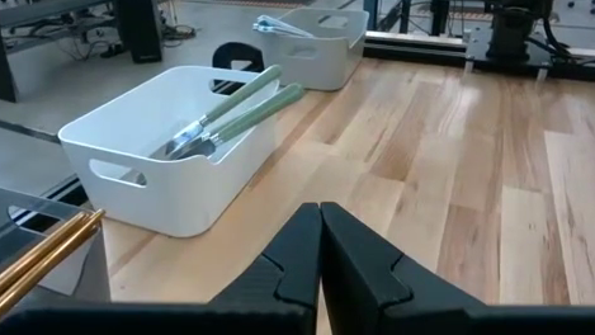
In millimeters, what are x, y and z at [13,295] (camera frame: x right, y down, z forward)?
(-152, 68, 215)

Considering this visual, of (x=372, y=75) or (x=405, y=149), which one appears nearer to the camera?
(x=405, y=149)

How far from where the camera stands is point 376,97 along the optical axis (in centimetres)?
59.9

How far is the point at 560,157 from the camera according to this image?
0.45m

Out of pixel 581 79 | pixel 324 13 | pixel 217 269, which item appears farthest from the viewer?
pixel 324 13

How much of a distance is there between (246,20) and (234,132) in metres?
4.36

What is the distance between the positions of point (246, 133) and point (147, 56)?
11.513 feet

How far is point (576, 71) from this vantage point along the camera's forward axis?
63.5cm

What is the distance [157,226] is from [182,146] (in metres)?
0.10

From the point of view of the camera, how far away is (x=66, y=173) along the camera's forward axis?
6.757 feet

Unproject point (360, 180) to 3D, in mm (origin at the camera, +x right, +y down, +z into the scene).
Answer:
(63, 13, 417)

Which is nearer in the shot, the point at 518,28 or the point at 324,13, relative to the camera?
the point at 518,28

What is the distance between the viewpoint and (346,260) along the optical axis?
0.251 feet

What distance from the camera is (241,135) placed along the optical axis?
0.43 m

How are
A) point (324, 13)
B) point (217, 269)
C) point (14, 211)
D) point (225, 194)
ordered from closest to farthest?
point (14, 211) → point (217, 269) → point (225, 194) → point (324, 13)

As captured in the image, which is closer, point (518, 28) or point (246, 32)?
point (518, 28)

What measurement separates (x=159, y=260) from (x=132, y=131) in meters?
0.16

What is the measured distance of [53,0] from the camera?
3.06m

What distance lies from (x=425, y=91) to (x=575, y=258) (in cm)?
33.9

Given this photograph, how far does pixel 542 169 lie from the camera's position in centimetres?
43.0

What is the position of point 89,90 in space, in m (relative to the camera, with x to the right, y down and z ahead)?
(-1.560, -0.574, 2.999)

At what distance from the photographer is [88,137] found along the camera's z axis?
37.1cm

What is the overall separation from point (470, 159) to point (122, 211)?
35.4cm
